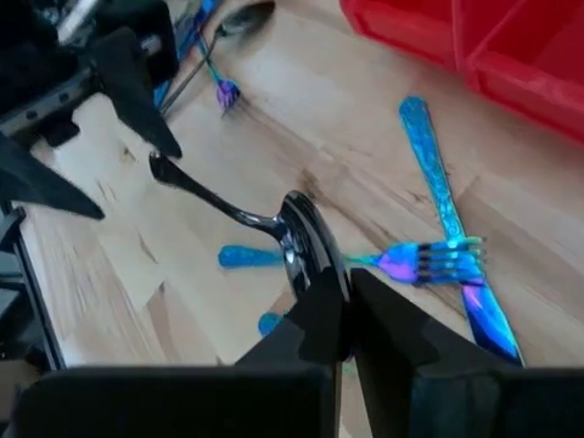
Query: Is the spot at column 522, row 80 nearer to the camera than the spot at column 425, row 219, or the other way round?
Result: The spot at column 522, row 80 is nearer.
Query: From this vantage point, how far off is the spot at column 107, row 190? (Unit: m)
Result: It's about 0.455 m away.
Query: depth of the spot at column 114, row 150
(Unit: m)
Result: Approximately 0.474 m.
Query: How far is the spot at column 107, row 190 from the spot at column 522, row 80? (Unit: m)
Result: approx 0.417 m
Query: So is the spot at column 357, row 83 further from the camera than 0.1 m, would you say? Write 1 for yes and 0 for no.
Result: 1
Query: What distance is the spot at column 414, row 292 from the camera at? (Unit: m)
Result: Depth: 0.241 m.
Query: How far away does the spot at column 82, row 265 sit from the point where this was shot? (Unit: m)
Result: Roughly 0.434 m from the viewpoint.
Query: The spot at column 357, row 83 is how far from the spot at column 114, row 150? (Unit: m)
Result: Looks like 0.305 m.
